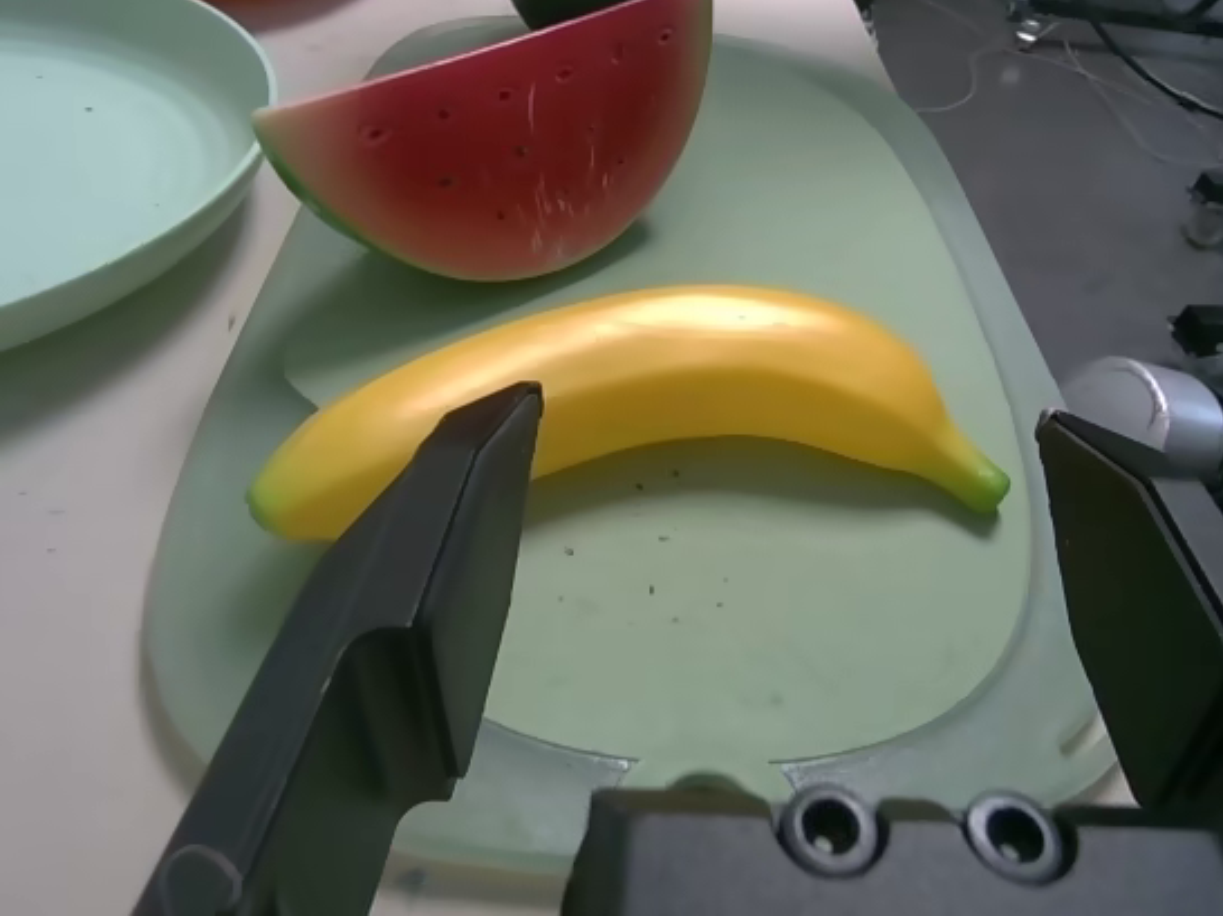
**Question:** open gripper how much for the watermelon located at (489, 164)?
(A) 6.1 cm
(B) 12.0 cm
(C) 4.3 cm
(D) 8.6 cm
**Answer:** A

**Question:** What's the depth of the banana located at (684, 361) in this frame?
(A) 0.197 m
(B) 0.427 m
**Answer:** A

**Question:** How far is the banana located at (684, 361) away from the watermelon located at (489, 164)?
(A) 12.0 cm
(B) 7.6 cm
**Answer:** B

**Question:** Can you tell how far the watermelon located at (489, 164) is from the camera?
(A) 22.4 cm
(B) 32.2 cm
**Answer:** A

